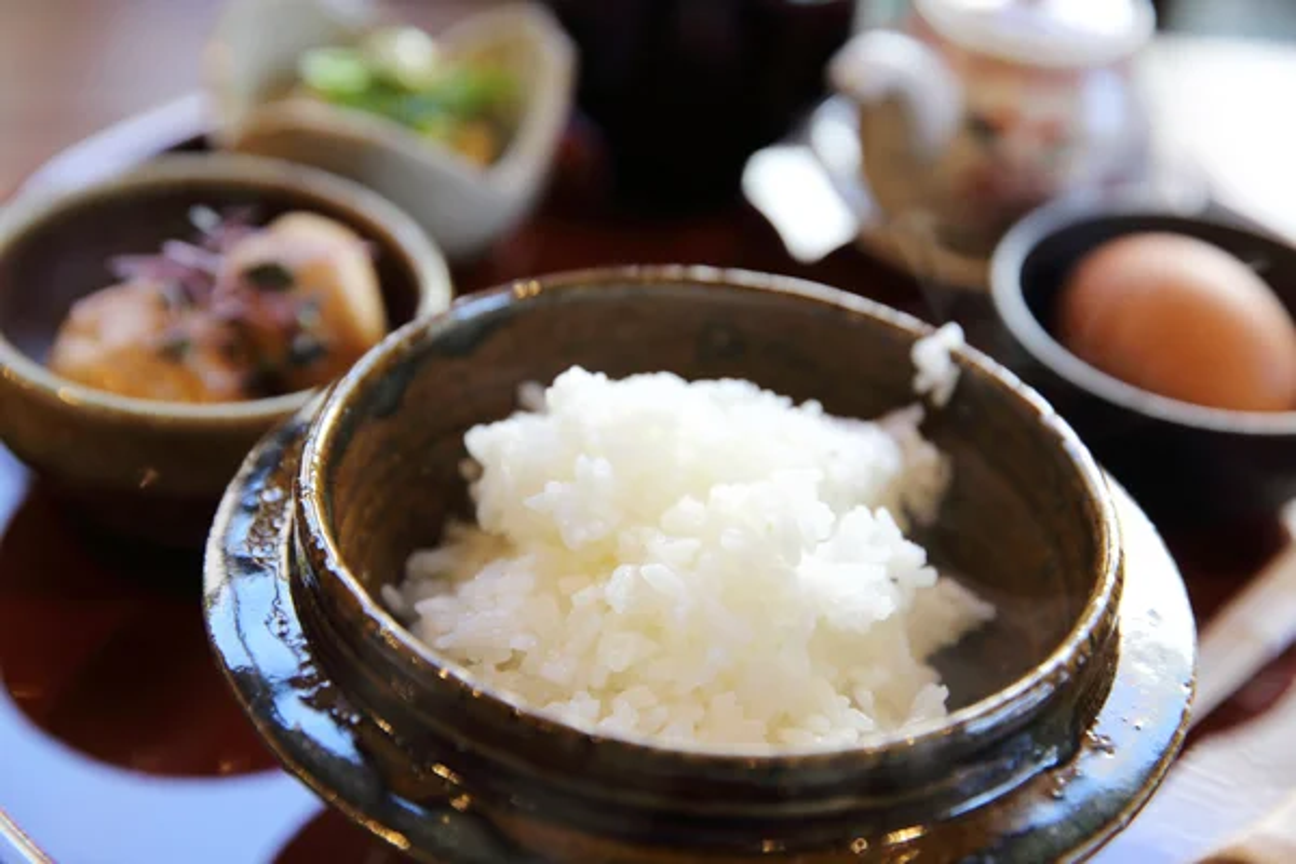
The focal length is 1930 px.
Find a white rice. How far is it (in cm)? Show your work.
Pixel: (696, 564)
Edge pixels: (415, 556), (990, 608)
Size in pixels = sqrt((990 - 415)**2 + (608 - 556)**2) = 577 px
Real size ~ 9.9 cm
Depth = focal length * real size / size in pixels = 1930 * 9.9 / 577 = 33.1 cm
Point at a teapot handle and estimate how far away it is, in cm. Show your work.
Pixel: (901, 81)
Edge pixels: (843, 46), (957, 124)
Size in pixels = sqrt((957 - 843)**2 + (124 - 46)**2) = 138 px
Real size ~ 3.5 cm
Depth = focal length * real size / size in pixels = 1930 * 3.5 / 138 = 48.9 cm
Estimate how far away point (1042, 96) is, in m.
0.488
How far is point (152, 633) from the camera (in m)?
0.385
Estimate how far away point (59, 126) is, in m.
0.563
